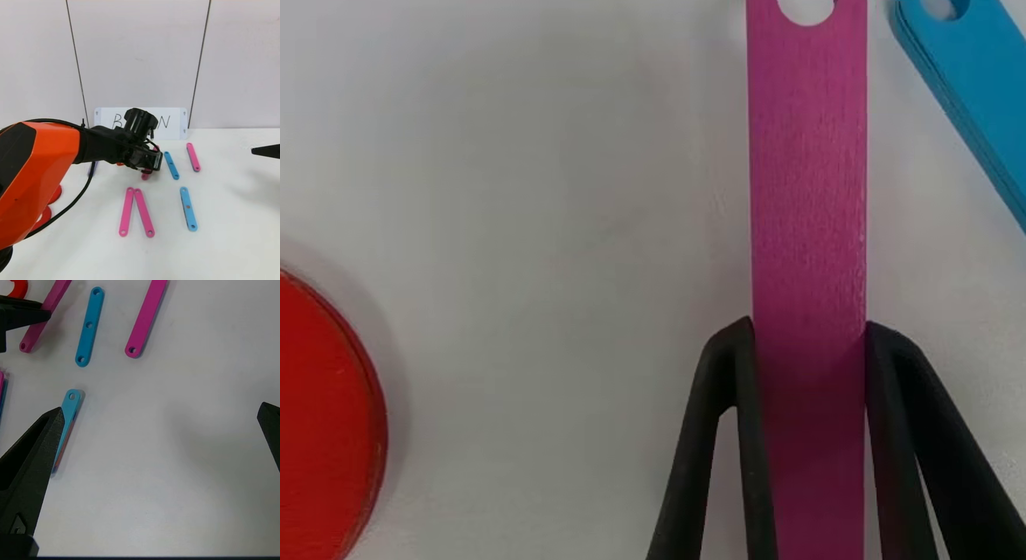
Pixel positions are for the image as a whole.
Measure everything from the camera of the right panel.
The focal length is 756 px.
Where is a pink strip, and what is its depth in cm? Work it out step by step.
Location: (807, 139)
Opposite edges: (756, 340), (863, 340)
Apparent size = 863 - 756 = 107 px
Actual size ~ 1.7 cm
Depth = focal length * actual size / apparent size = 756 * 1.7 / 107 = 12.0 cm
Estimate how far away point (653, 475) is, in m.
0.139
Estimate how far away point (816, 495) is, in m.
0.122
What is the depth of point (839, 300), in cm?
11.9
